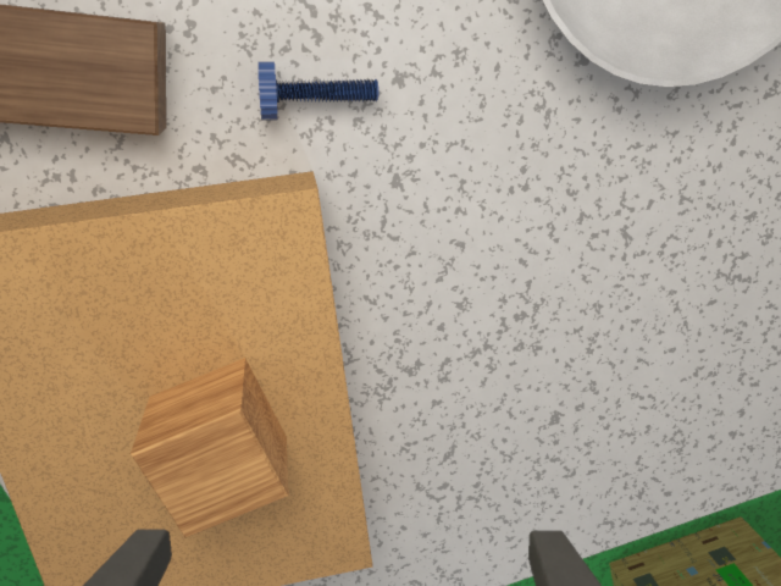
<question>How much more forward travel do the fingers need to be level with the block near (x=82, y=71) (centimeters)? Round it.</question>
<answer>Approx. 22 centimeters.</answer>
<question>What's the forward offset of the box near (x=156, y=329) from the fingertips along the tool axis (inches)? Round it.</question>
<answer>Approx. 9 inches.</answer>
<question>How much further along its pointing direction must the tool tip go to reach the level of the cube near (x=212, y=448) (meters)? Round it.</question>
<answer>Approx. 0.17 meters.</answer>
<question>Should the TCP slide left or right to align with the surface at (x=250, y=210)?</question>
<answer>Left.</answer>
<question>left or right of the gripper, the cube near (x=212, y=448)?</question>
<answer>Left.</answer>
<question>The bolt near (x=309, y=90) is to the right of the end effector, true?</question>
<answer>No.</answer>
